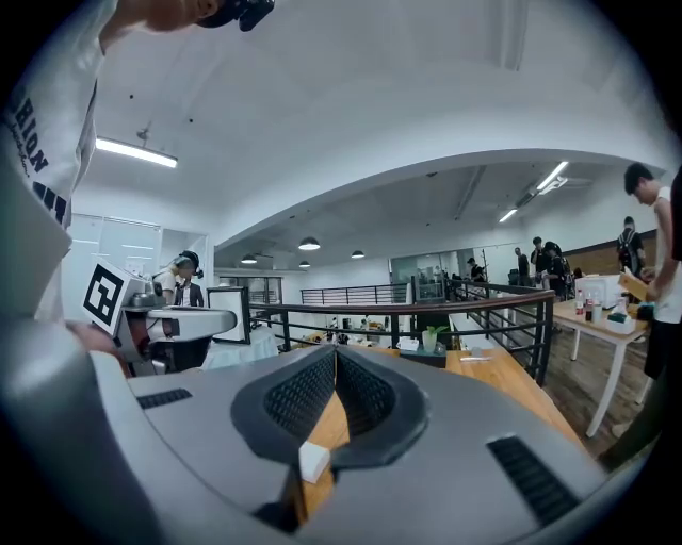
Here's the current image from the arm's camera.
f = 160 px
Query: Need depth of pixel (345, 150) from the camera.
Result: Depth: 4.9 feet.
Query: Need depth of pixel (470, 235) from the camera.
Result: Depth: 15.1 feet.
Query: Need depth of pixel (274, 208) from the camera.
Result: Depth: 6.4 feet.
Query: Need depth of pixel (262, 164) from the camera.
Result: Depth: 7.4 feet.
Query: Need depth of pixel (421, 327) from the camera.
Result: Depth: 16.0 feet.
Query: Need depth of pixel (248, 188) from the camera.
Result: Depth: 7.9 feet.
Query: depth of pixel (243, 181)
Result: Roughly 8.3 feet.
